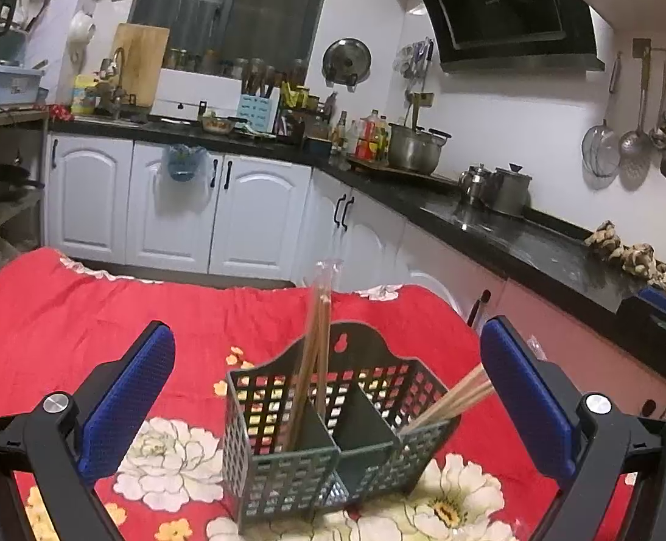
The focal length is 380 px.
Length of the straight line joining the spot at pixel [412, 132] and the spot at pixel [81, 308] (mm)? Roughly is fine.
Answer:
~1270 mm
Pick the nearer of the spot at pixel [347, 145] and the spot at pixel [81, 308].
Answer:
the spot at pixel [81, 308]
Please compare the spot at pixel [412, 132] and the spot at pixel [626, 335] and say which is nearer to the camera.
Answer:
the spot at pixel [626, 335]
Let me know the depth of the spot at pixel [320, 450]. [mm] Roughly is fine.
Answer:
~229 mm
